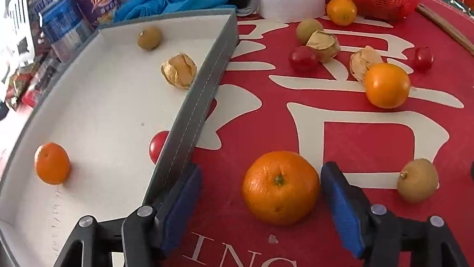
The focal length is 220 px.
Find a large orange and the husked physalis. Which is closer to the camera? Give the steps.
Large orange: pixel (280, 187), depth: about 9.4 cm
Husked physalis: pixel (179, 70), depth: about 16.1 cm
Comparison: 9.4 < 16.1
Closer: large orange
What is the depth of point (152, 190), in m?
0.092
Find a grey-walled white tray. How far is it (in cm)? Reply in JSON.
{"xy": [202, 96], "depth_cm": 14.4}
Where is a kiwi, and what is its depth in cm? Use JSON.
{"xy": [418, 180], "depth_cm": 9.0}
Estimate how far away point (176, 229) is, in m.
0.075
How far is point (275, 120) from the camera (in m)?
0.151
